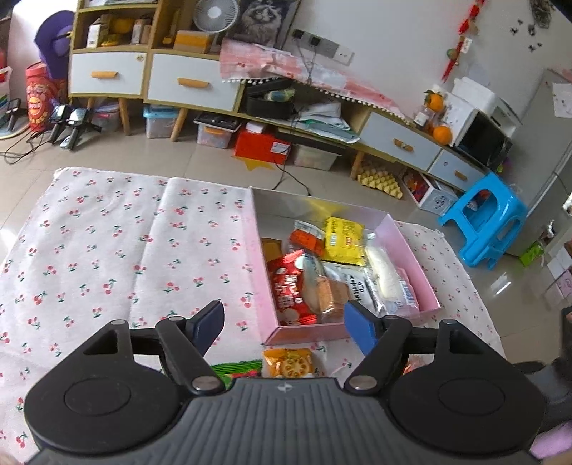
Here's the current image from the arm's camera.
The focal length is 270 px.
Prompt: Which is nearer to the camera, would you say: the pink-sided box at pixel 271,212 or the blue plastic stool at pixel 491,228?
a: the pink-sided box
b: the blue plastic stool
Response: a

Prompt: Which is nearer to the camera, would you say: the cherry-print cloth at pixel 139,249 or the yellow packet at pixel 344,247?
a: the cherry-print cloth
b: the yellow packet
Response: a

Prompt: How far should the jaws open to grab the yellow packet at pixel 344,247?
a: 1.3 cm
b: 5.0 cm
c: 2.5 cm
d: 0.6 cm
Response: b

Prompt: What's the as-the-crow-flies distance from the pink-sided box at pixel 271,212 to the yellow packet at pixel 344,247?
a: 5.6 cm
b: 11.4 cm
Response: b

